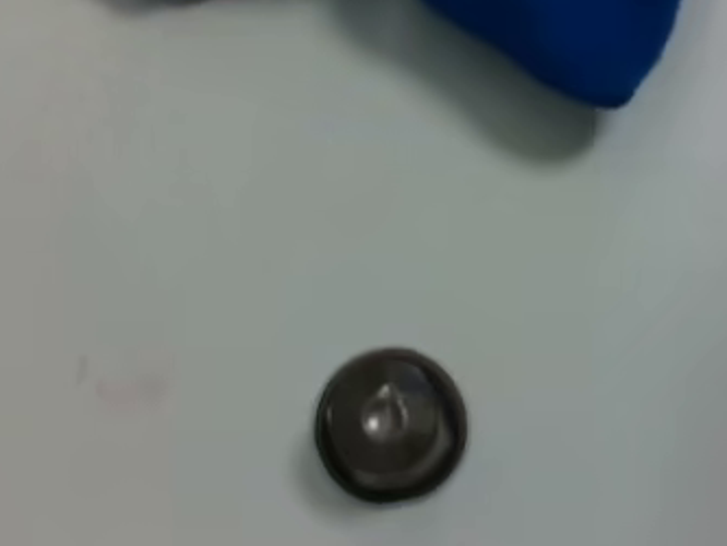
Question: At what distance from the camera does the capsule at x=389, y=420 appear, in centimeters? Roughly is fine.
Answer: 29 centimeters.

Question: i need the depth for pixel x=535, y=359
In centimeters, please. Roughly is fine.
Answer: 31 centimeters.

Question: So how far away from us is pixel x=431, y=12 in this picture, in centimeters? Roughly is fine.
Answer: 33 centimeters.

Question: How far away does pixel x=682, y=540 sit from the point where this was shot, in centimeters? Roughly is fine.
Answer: 30 centimeters.

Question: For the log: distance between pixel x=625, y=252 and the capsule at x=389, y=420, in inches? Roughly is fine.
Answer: 3 inches.

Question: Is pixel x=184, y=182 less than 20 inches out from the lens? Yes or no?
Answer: Yes.

